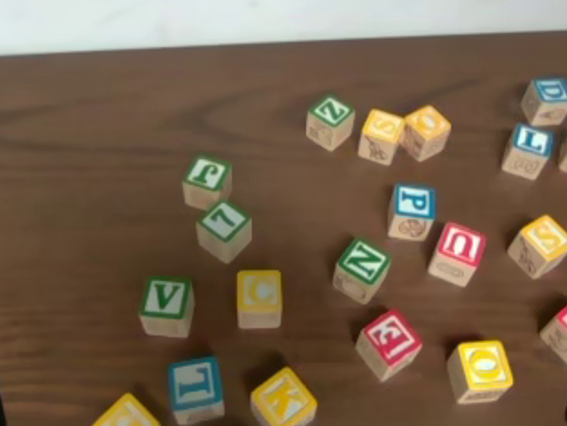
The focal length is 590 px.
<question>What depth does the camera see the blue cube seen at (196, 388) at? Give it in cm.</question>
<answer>Looks like 36 cm.</answer>
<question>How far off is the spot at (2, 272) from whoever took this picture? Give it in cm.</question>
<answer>The spot at (2, 272) sits about 43 cm away.</answer>
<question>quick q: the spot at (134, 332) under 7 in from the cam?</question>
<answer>No</answer>
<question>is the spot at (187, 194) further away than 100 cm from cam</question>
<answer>No</answer>
